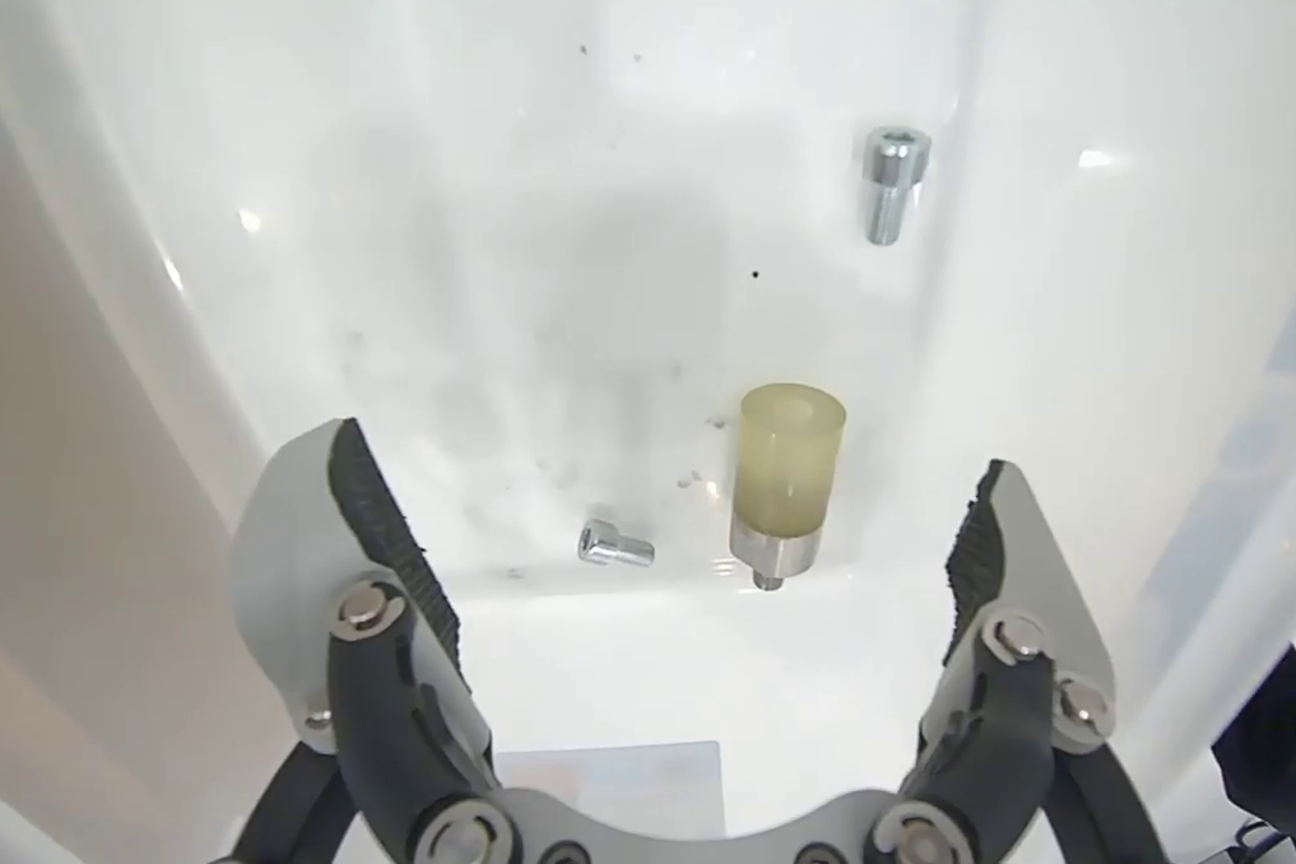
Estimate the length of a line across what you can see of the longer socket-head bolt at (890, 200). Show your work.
Actual size ≈ 2.4 cm
Opposite edges: (886, 245), (899, 126)
Apparent size = √((899 - 886)² + (245 - 126)²) = 120 px
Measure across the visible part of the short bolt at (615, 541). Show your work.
Actual size ≈ 2.2 cm
Opposite edges: (577, 540), (651, 543)
Apparent size = √((651 - 577)² + (543 - 540)²) = 74 px
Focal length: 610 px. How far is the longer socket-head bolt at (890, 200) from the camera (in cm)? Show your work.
Depth = focal length · actual size / apparent size = 610 · 2.4 / 120 = 12.2 cm
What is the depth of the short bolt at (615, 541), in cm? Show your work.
Depth = focal length · actual size / apparent size = 610 · 2.2 / 74 = 18.1 cm
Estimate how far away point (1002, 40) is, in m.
0.113
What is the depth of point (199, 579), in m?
0.160
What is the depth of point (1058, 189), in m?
0.128
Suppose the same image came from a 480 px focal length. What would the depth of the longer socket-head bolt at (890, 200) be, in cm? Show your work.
Depth = focal length · actual size / apparent size = 480 · 2.4 / 120 = 9.6 cm
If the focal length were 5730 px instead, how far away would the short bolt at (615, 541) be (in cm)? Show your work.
Depth = focal length · actual size / apparent size = 5730 · 2.2 / 74 = 170.4 cm
